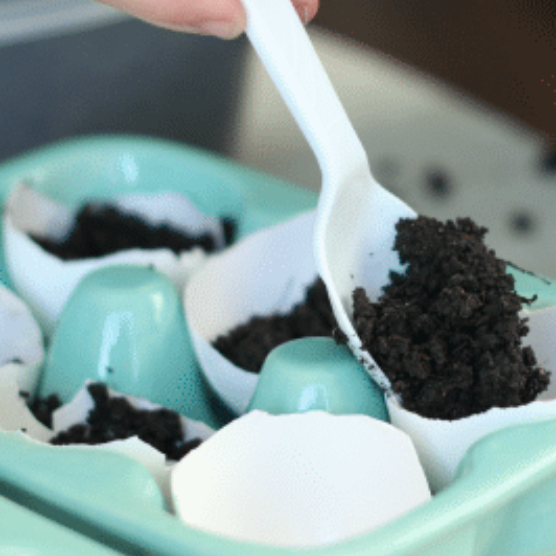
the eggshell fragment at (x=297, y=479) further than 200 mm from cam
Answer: Yes.
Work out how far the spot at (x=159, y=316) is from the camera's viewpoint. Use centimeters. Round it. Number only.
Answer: 39
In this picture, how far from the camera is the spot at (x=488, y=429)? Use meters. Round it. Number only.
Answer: 0.35
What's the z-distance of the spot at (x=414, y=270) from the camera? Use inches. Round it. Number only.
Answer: 15
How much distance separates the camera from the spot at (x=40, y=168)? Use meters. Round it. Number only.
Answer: 0.45
